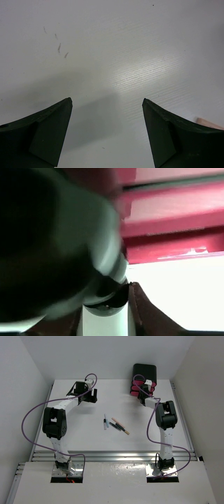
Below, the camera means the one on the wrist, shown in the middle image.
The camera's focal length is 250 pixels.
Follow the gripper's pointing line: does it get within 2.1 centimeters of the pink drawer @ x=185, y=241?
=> no
